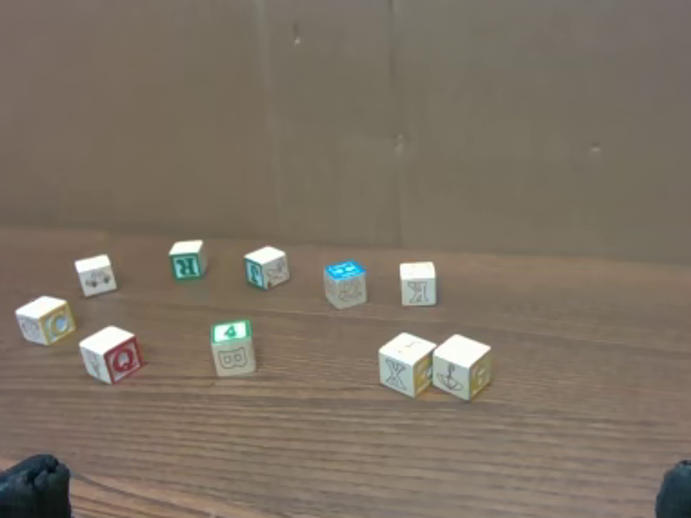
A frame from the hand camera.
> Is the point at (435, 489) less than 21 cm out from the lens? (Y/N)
N
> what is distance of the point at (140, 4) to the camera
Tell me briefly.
The depth of the point at (140, 4) is 64.4 cm.
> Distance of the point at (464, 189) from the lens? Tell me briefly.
From the lens, the point at (464, 189) is about 59.9 cm away.
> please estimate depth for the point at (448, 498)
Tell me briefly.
From where the picture was taken, the point at (448, 498) is about 32.0 cm away.
